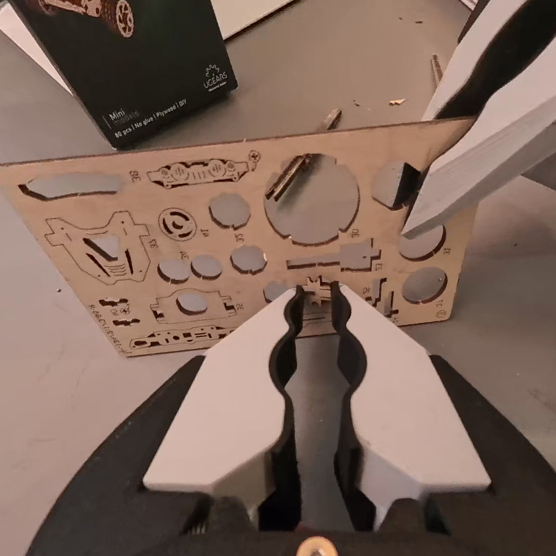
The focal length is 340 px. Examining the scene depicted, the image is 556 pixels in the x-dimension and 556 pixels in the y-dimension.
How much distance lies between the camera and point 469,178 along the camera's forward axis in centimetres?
10.8

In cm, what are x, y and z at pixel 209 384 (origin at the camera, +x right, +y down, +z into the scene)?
(-1.6, 2.7, 8.5)

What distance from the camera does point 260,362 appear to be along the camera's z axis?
0.298ft

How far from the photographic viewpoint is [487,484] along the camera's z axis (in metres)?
0.054

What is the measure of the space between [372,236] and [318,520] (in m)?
0.120

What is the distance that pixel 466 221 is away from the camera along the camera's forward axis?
0.133 meters

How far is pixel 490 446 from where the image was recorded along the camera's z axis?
60mm

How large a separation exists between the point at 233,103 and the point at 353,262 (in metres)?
0.175

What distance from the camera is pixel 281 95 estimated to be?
0.862 ft

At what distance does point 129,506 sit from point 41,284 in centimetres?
18.2

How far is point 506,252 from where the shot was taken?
17.8 cm

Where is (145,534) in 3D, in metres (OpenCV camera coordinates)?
(-0.021, 0.042, 0.053)

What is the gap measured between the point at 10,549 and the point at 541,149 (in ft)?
0.795

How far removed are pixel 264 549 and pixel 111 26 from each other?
0.249 meters

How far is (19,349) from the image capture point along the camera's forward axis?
0.612ft

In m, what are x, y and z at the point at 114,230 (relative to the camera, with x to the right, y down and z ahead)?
(-0.058, -0.016, 0.137)

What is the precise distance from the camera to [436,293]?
0.565ft

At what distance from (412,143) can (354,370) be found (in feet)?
0.262
